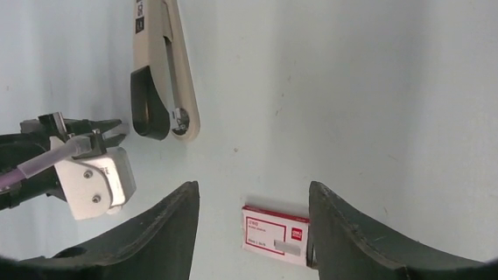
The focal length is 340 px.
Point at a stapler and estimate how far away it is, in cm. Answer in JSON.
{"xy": [163, 96], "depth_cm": 31.6}
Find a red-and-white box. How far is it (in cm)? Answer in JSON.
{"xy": [276, 234], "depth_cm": 29.7}
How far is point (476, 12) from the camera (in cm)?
21.3
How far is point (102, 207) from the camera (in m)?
0.257
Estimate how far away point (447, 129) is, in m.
0.228
